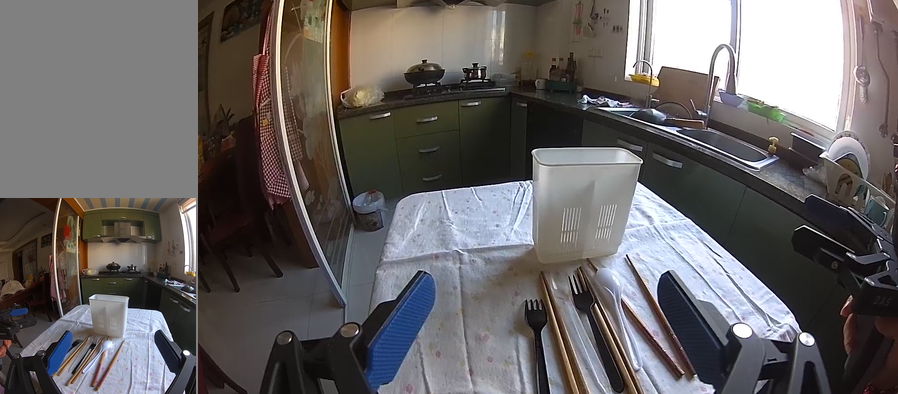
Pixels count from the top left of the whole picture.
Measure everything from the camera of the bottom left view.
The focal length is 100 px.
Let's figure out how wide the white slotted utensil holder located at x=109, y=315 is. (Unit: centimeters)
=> 14.1 cm
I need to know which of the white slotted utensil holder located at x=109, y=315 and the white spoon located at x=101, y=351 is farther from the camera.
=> the white slotted utensil holder
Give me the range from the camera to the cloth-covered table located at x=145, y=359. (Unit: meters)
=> 0.278 m
